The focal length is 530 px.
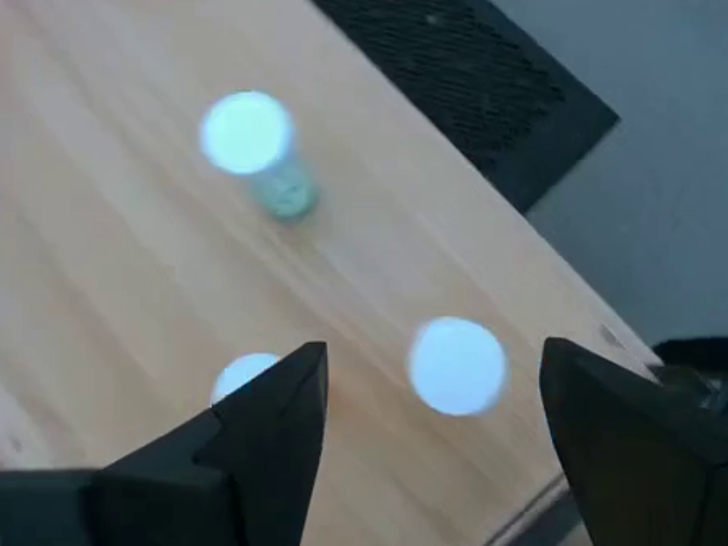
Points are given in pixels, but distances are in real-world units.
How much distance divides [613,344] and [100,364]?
0.201 m

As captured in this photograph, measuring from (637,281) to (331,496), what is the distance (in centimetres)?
114.7

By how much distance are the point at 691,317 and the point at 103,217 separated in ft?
4.086

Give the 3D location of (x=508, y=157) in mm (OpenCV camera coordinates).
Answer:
(179, -143, 643)

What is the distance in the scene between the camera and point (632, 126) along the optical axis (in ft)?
3.962

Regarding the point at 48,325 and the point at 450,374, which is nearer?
the point at 450,374

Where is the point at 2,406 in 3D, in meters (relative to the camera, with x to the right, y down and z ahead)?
(-0.142, 0.053, 0.212)

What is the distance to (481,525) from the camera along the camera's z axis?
19.2cm

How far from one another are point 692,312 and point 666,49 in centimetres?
63.5

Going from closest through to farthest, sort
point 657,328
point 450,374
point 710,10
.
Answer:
point 450,374, point 657,328, point 710,10

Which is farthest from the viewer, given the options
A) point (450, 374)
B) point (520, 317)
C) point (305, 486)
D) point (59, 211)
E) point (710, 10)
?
point (710, 10)

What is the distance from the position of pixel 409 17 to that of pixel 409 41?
3.5 centimetres

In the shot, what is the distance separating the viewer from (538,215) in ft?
3.909

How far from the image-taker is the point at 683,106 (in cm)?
120.8

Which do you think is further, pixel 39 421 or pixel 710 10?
pixel 710 10

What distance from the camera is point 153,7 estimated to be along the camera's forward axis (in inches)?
9.31

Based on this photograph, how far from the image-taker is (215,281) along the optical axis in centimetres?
21.5

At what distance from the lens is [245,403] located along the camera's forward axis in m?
0.076

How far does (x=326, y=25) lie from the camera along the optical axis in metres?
0.230

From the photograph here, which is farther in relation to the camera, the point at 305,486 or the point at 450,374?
the point at 450,374

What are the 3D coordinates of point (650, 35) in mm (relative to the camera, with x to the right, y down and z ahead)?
(698, -579, 1242)

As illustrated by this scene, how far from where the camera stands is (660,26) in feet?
4.083

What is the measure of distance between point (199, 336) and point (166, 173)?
70 mm
